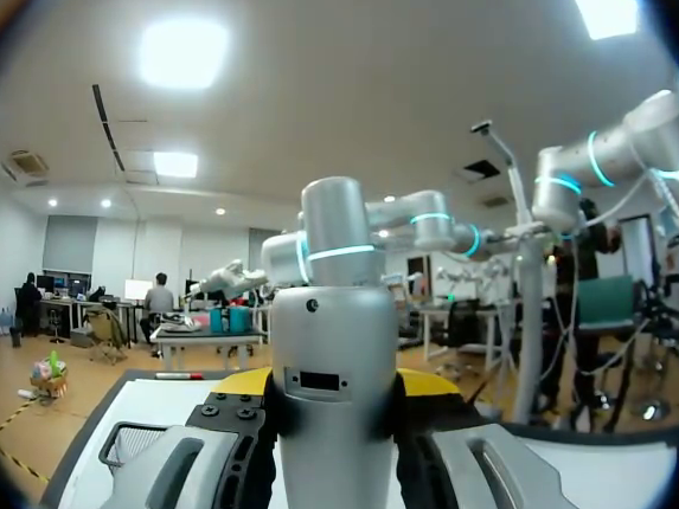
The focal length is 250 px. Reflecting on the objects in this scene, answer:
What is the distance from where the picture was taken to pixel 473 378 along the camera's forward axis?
2171 mm

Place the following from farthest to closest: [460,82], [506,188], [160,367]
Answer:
1. [506,188]
2. [160,367]
3. [460,82]

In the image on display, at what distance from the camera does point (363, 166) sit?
3.149 meters

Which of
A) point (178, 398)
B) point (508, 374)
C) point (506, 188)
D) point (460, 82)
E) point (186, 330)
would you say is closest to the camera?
point (178, 398)

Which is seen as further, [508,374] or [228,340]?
[508,374]

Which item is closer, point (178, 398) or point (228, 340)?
point (178, 398)

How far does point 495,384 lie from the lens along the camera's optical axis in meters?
1.924

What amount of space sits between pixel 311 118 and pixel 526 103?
2.123 meters

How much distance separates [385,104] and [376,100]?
0.115 metres

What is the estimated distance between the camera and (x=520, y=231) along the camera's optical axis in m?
0.785

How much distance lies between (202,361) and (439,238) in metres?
3.320

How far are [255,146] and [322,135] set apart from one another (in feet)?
2.583

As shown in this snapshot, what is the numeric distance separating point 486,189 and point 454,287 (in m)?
1.711

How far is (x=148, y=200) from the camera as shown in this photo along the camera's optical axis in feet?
10.789

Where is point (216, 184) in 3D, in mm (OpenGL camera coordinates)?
(-1855, 1078, -3368)

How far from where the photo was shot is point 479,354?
296.1 cm

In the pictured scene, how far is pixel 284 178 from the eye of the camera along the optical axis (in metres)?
3.431

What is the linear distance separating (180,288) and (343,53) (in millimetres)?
4471

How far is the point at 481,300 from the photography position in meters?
2.619

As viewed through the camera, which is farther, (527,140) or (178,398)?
(527,140)

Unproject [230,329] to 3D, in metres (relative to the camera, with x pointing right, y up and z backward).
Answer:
(-0.708, -0.484, -1.470)

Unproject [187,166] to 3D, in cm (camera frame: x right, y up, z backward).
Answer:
(-195.5, 115.9, -267.9)

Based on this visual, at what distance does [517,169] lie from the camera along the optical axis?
860 millimetres
